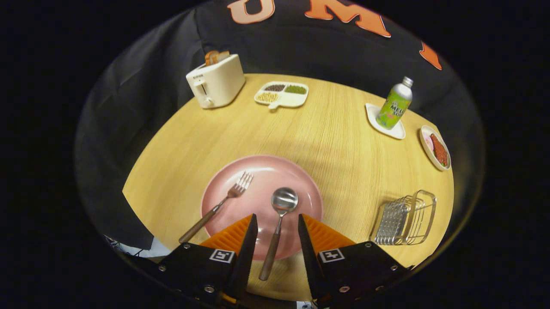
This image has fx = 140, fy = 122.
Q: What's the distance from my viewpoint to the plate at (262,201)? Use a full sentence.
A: Looking through the camera, the plate at (262,201) is about 22.8 centimeters away.
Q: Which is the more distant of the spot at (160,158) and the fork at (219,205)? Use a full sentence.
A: Between the spot at (160,158) and the fork at (219,205), the more distant from the lens is the spot at (160,158).
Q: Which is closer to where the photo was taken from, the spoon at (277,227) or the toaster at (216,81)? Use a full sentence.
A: The spoon at (277,227) and the toaster at (216,81) differ in depth, and the closer of them is the spoon.
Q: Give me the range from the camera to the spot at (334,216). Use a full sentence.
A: The distance from the camera to the spot at (334,216) is 21.1 centimeters.
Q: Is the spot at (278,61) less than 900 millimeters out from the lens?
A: yep
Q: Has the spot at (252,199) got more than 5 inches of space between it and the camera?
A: yep
